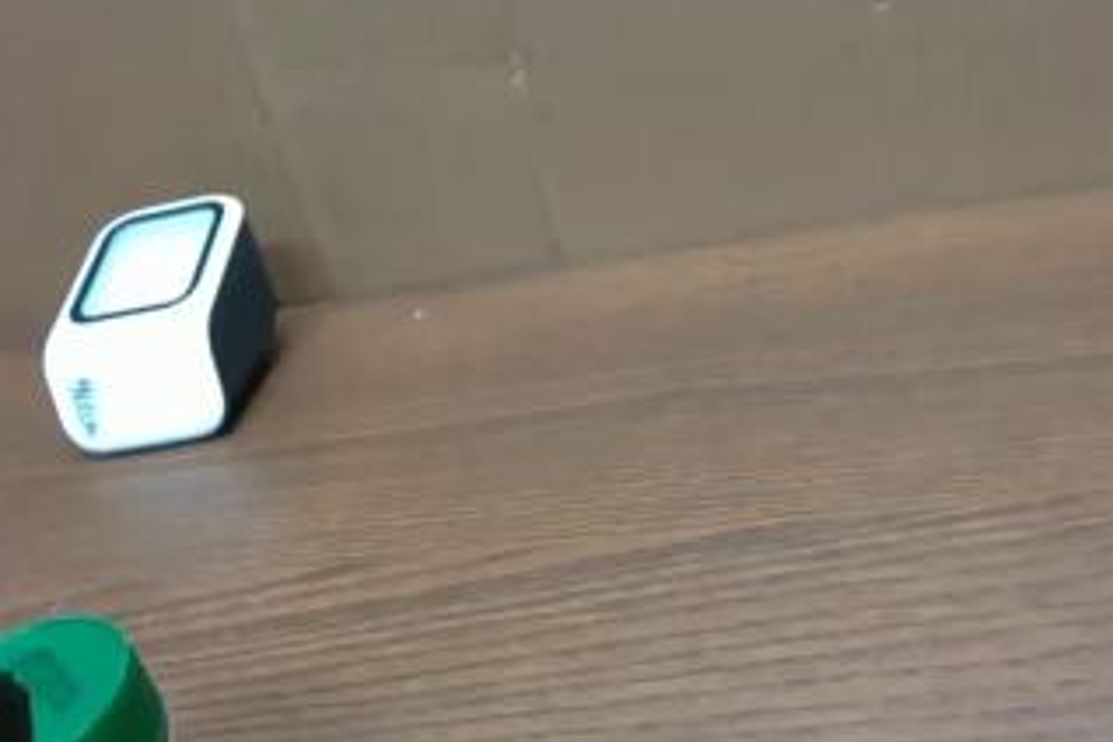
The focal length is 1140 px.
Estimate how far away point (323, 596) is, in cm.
43.0
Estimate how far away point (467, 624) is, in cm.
39.6
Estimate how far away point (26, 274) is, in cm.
73.6
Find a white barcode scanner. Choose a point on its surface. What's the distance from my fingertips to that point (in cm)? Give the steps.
Where the fingertips would meet: at (603, 719), depth ≈ 9.5 cm
White barcode scanner: at (162, 341), depth ≈ 55.0 cm
Forward = object depth - fingertip depth = 55.0 - 9.5 = 45.5 cm
Right of the fingertips ≈ -21.5 cm
Down from the fingertips ≈ -1.6 cm
Straight-line distance = sqrt(forward^2 + right^2 + down^2) = sqrt(45.5^2 + (-21.5)^2 + (-1.6)^2) = 50.3 cm
